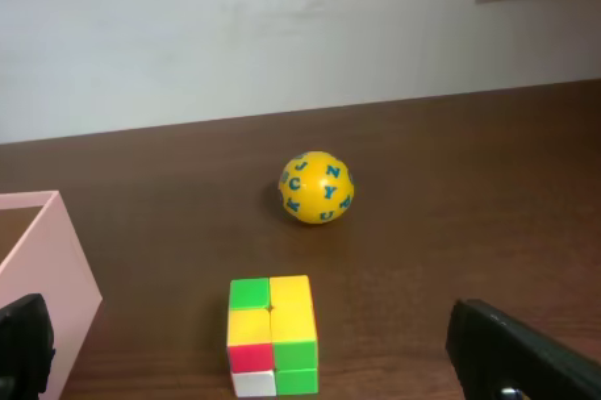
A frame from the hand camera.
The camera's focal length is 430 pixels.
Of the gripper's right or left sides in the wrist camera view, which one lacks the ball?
left
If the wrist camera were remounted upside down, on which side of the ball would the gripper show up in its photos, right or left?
right
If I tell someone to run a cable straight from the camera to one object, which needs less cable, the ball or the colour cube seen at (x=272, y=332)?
the colour cube
